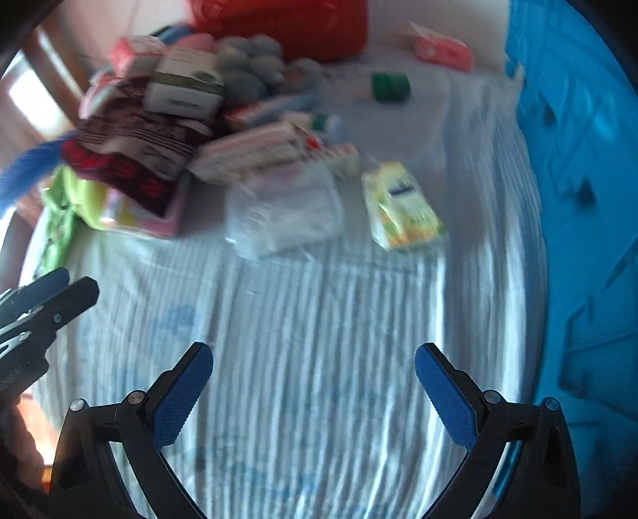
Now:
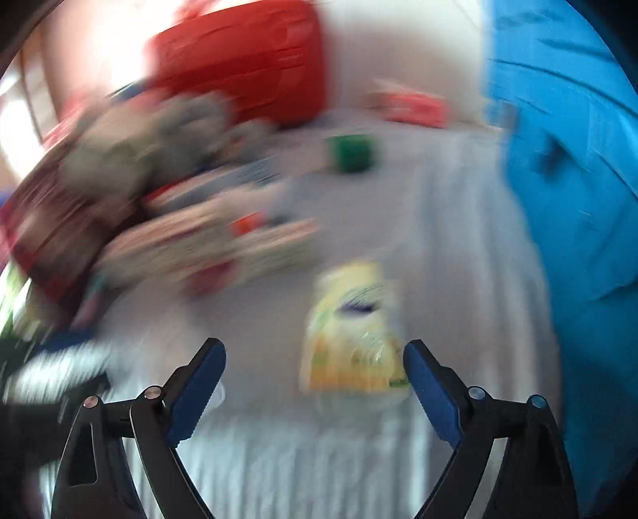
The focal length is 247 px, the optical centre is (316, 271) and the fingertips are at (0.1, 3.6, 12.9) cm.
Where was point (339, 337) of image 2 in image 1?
[397, 209]
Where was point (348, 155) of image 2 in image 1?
[385, 89]
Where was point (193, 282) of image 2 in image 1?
[272, 181]
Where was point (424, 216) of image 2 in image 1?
[445, 140]
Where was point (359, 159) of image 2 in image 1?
[394, 92]
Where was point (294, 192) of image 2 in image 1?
[341, 116]
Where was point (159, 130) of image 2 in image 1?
[231, 63]
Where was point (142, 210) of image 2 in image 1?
[220, 127]
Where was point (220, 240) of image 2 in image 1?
[292, 152]
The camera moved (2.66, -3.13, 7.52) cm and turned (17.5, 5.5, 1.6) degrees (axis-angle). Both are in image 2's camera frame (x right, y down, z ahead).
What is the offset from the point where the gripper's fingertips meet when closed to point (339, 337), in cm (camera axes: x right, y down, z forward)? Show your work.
Same point in image 1: (397, 209)
Lens distortion: too large to triangulate
Depth ≈ 11.1 cm
Right of the camera = (x - centre x) · depth / focal length = (339 - 316) · 11.1 / 247 = 1.0 cm
Down from the camera = (y - centre y) · depth / focal length = (337 - 271) · 11.1 / 247 = 3.0 cm
Offset = (right, down, depth) - fingertips = (1.0, 3.0, 11.1) - (0.1, 3.6, 12.9) = (0.9, -0.6, -1.8) cm
Between the fingers? maybe
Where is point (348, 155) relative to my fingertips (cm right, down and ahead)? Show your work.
Same point in image 1: (385, 89)
Lens distortion: too large to triangulate
Depth ≈ 24.0 cm
Right of the camera ≈ 3.4 cm
Down from the camera ≈ -12.4 cm
Offset = (right, down, depth) - fingertips = (3.4, -12.4, 24.0) - (0.1, 3.6, 12.9) = (3.3, -16.0, 11.1) cm
Between the fingers? no
